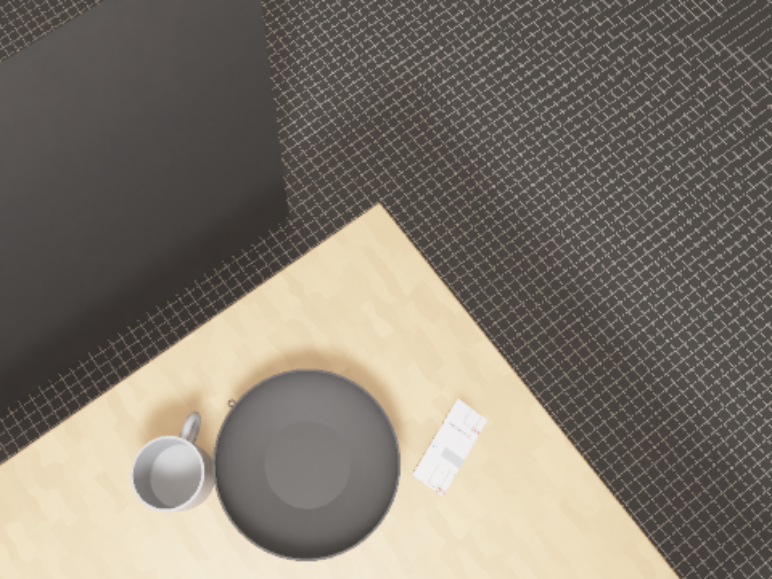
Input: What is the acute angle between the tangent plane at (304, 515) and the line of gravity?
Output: 68°
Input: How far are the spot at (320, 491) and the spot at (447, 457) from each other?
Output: 16.4 cm
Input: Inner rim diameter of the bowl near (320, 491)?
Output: 21.7 cm
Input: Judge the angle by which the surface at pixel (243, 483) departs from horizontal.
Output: 32°
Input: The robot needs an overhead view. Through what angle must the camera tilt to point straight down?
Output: 16°
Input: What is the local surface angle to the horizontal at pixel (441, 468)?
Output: 23°
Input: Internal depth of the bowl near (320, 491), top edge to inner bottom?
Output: 5.4 cm
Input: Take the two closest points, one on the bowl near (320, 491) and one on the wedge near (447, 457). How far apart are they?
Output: 2.8 cm
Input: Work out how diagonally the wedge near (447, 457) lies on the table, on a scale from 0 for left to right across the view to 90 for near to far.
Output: 59°
